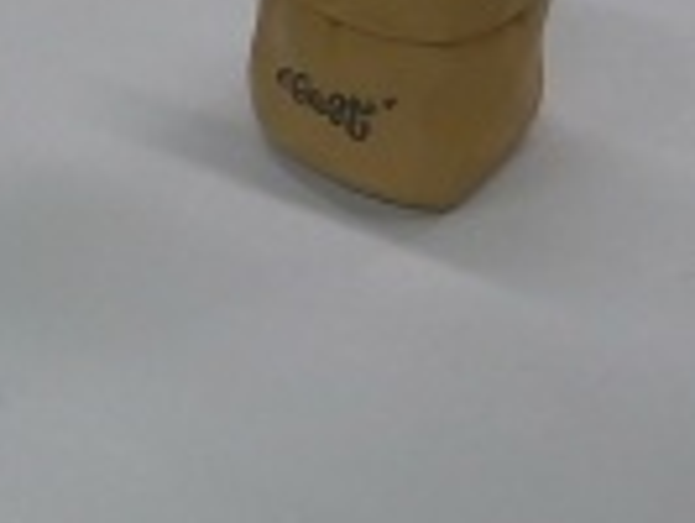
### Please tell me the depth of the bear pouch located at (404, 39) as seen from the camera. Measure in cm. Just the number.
28.2

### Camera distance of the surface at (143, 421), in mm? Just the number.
271

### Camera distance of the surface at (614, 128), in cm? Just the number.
34.8

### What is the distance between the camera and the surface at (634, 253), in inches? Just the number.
12.2

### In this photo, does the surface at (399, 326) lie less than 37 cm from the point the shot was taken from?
Yes

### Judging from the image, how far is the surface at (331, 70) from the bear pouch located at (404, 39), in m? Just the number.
0.024

